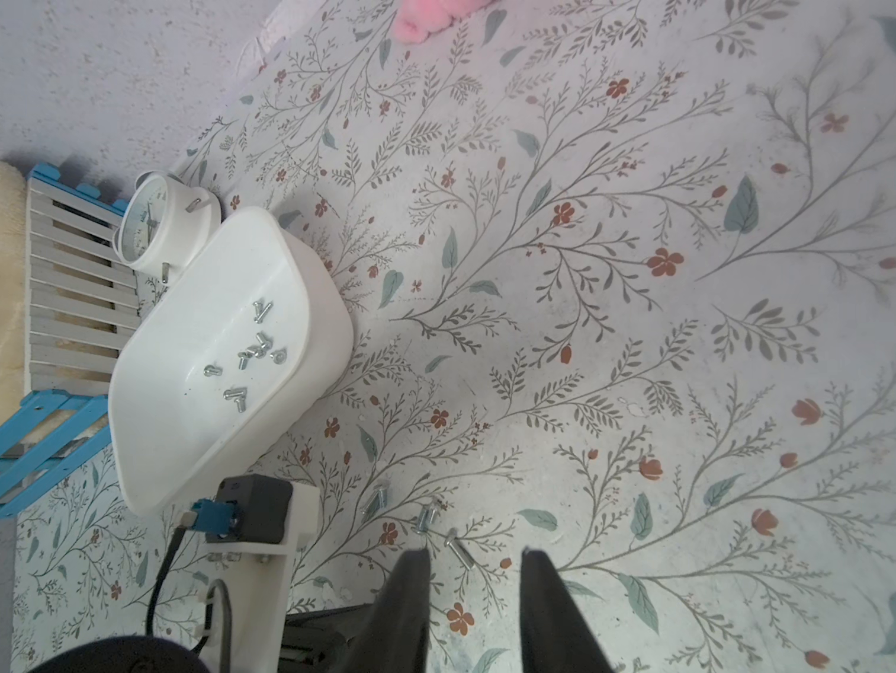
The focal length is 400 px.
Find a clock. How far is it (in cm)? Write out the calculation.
Location: (171, 218)
Edge pixels: (146, 274), (185, 185)
Size in pixels = sqrt((185 - 146)^2 + (274 - 185)^2) = 97 px
Physical size: about 9.9 cm
Distance from the camera = focal length * physical size / size in pixels = 400 * 9.9 / 97 = 40.8 cm
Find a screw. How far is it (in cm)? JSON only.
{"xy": [455, 546], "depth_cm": 26.8}
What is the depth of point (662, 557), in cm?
22.0
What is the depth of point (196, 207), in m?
0.435
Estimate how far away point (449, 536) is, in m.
0.270
